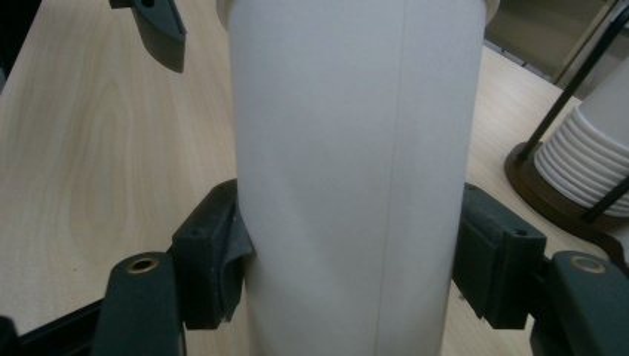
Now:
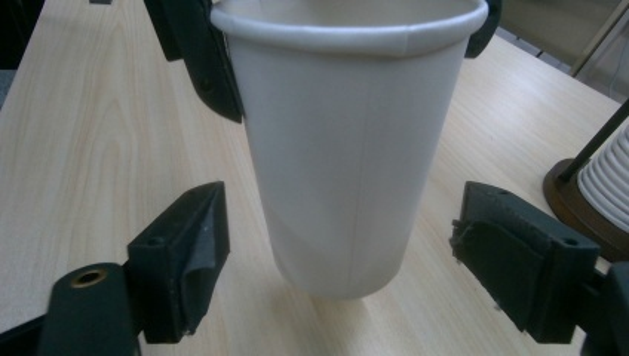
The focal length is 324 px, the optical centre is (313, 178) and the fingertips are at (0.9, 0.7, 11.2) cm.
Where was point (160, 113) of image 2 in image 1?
[155, 93]
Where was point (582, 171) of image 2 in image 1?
[537, 150]
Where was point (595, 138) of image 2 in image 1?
[546, 120]
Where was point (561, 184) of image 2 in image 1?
[519, 162]
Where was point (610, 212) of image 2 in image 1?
[559, 184]
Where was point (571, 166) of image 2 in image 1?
[528, 145]
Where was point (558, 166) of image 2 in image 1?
[518, 147]
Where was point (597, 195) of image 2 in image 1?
[548, 169]
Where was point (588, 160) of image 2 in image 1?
[541, 140]
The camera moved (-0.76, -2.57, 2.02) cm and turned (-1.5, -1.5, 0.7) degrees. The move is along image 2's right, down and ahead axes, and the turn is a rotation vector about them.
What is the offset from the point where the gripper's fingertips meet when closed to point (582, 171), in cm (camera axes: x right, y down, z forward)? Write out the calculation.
Same point in image 1: (537, 150)
Lens distortion: small
Corrected for the turn = (537, 150) rotated by (1.5, 1.5, -0.7) degrees = (550, 138)
Parallax in y = 138 − 171 = -33 px
Pixels from centre = 138 − 178 = -40 px
Depth = (focal length × move down − pixels from centre × move ahead) ÷ parallax = (324 × (-2.57) − (-40) × 2.02) ÷ (-33) = (-832.68 − (-80.8)) ÷ (-33) = -751.88 ÷ (-33) = 22.8 cm
Right of the camera ≈ 19.1 cm
Down from the camera ≈ -0.5 cm
From the fingertips = (right, down, depth) − fingertips = (19.1, -0.5, 22.8) − (0.9, 0.7, 11.2) = (18.2, -1.2, 11.6) cm
Would closing now pinch that exact spot? no
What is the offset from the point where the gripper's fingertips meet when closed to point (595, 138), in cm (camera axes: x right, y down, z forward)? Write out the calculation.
Same point in image 1: (546, 120)
Lens distortion: small
Corrected for the turn = (546, 120) rotated by (1.5, 1.5, -0.7) degrees = (560, 107)
Parallax in x = 560 − 595 = -35 px
Pixels from centre = 560 − 313 = 247 px
Depth = (focal length × move right − pixels from centre × move ahead) ÷ parallax = (324 × (-0.76) − 247 × 2.02) ÷ (-35) = (-246.24 − 498.94) ÷ (-35) = -745.18 ÷ (-35) = 21.3 cm
Right of the camera ≈ 18.8 cm
Down from the camera ≈ -2.6 cm
From the fingertips = (right, down, depth) − fingertips = (18.8, -2.6, 21.3) − (0.9, 0.7, 11.2) = (17.9, -3.3, 10.1) cm
Would closing now pinch that exact spot? no
